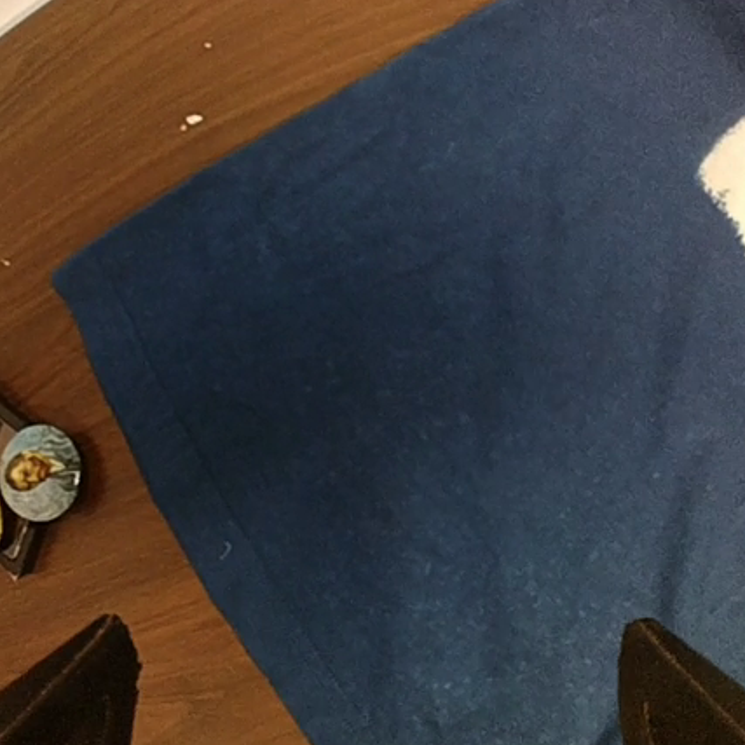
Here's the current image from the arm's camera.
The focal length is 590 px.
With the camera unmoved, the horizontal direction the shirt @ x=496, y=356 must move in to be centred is left.
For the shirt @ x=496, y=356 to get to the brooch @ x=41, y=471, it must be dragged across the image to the left.
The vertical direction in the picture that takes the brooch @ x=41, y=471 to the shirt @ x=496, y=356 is up.
